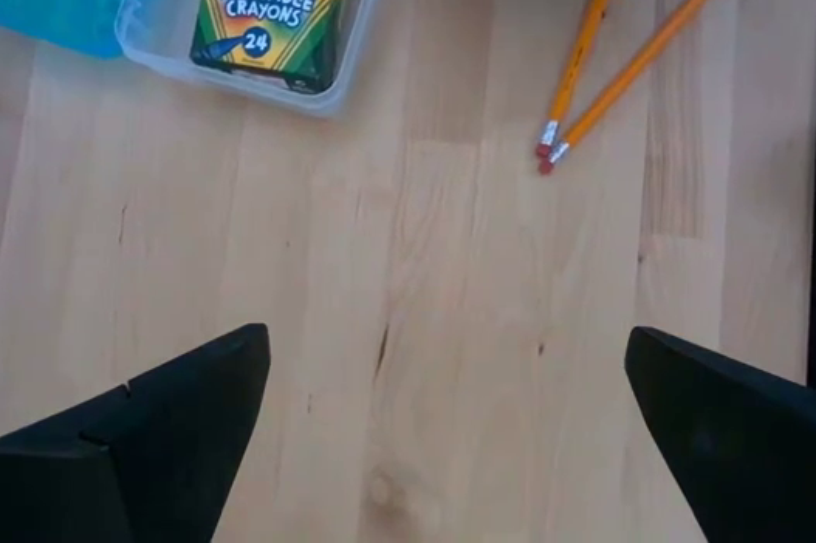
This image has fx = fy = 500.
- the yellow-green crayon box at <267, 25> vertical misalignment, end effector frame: up: 8.7 centimeters
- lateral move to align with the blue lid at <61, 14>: left: 20.1 centimeters
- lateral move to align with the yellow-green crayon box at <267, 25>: left: 8.1 centimeters
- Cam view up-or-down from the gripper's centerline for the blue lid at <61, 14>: up
